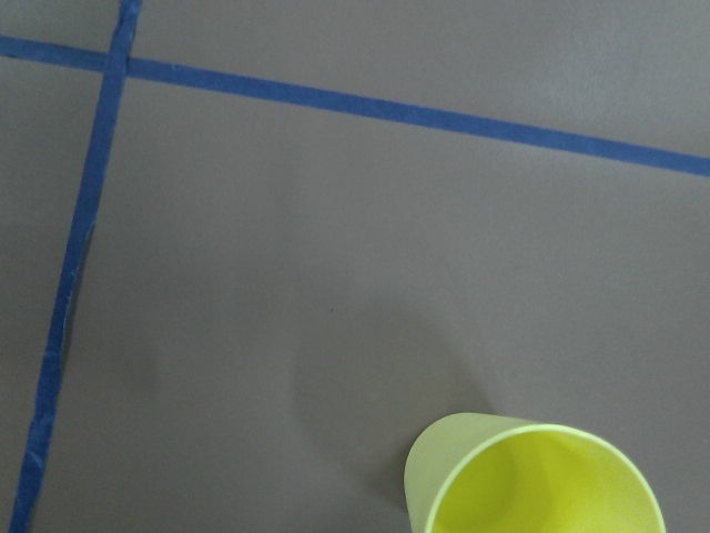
For this image, determine the depth of pixel (665, 311).
1. 10 inches
2. 17 inches
Answer:
1
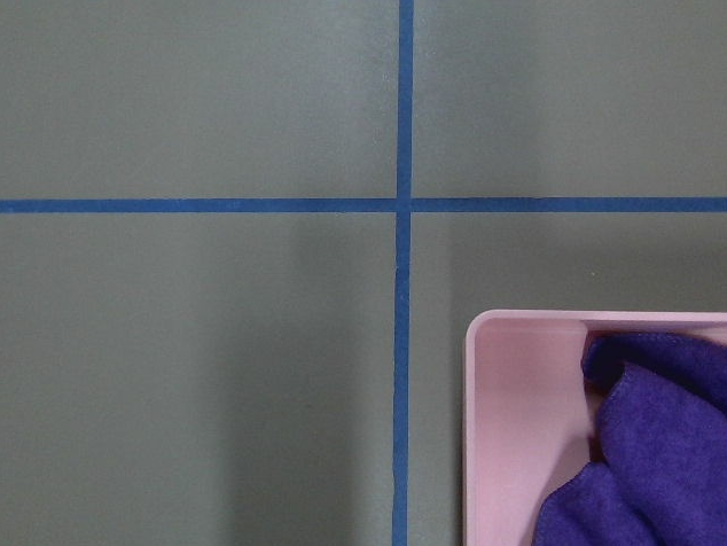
For this image, determine the depth of pixel (200, 225).
1. 6 inches
2. 15 inches
3. 9 inches
Answer:
2
